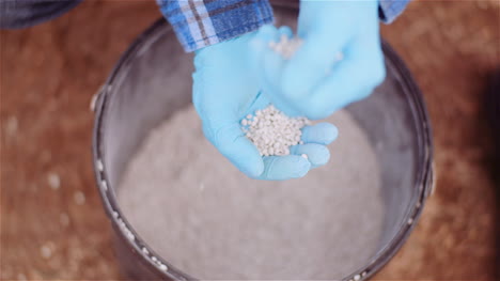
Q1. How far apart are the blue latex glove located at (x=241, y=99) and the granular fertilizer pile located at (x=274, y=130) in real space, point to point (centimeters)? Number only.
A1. 4.9

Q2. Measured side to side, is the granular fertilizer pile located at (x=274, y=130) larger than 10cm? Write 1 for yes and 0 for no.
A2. 0

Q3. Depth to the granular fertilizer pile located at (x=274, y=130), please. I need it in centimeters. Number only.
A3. 79.9

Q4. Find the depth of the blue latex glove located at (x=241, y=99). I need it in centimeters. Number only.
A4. 81.1

